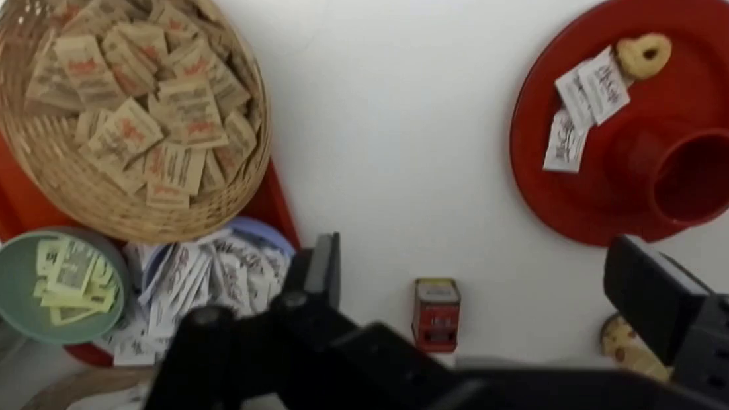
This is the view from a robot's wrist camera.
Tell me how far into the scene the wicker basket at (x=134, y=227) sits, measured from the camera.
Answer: It's about 0.425 metres away.
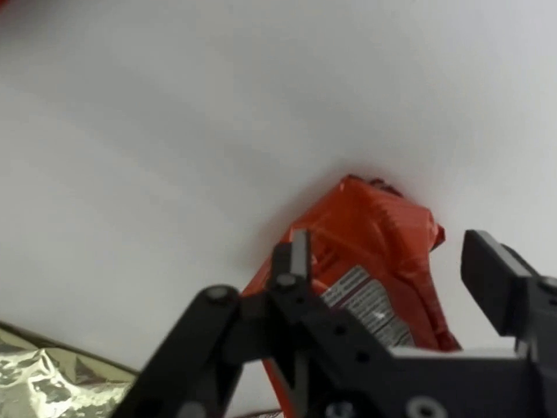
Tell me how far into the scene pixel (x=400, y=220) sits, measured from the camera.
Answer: It's about 0.173 metres away.
